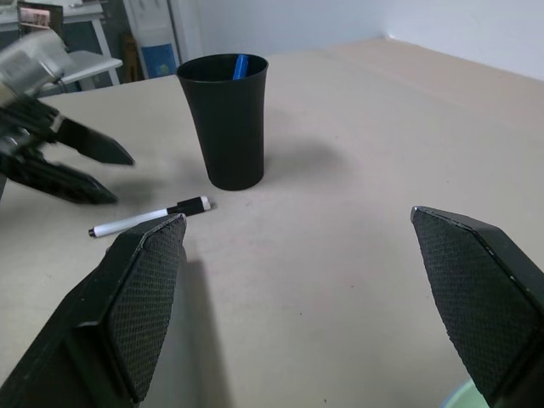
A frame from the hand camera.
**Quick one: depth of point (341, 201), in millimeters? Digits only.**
321

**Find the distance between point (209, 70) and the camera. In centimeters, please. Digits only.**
33.8

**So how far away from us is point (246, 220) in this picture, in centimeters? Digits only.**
30.9

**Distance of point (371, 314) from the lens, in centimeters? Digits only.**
22.2

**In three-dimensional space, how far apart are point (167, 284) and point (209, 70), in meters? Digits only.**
0.297

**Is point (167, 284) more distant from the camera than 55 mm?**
Yes

